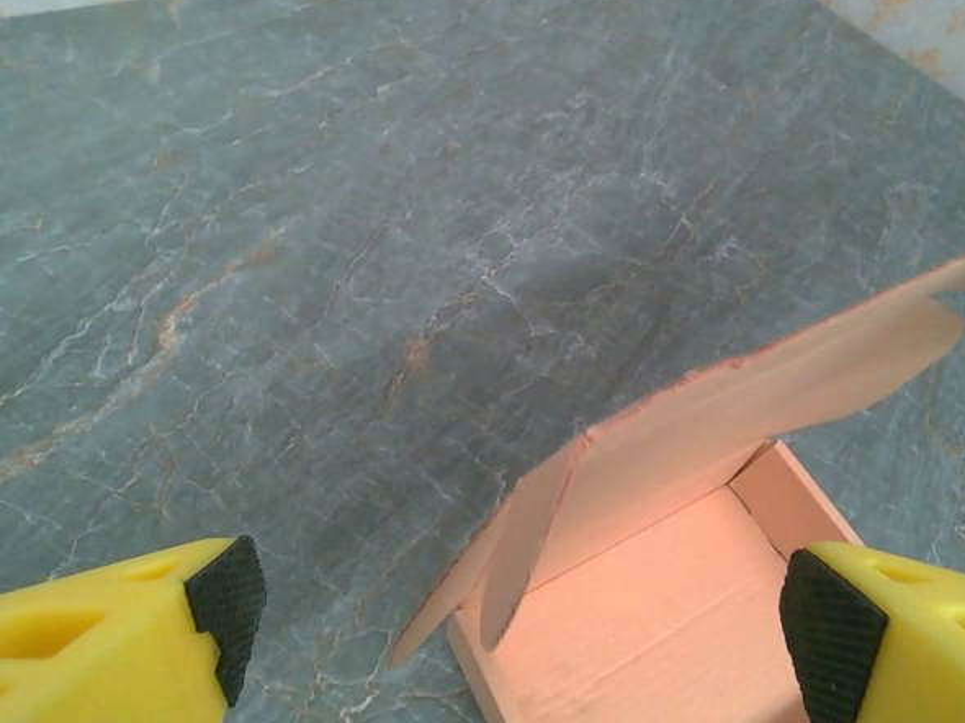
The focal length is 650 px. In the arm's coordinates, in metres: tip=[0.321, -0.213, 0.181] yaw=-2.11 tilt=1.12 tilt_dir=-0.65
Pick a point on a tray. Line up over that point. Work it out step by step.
Tray: at (655, 609)
Where the gripper would land: (428, 716)
Offset right in the image ≈ 0.089 m
Offset up in the image ≈ 0.040 m
Image right, in the arm's axes = (cos(yaw), sin(yaw)) = (cos(-2.11), sin(-2.11)) = (-0.513, -0.858)
Image up, in the arm's axes = (-sin(yaw), cos(yaw)) = (0.858, -0.513)
Move = offset right × image right + offset up × image up = 0.089 × (-0.513, -0.858) + 0.040 × (0.858, -0.513) = (-0.011, -0.097) m
Goal = tip + move = (0.321, -0.213) + (-0.011, -0.097) = (0.310, -0.310) m
Length of the move = √((-0.011)² + (-0.097)²) = 0.098 m
Lined up already (within 0.02 m)? 0.098 ≥ 0.02, so no
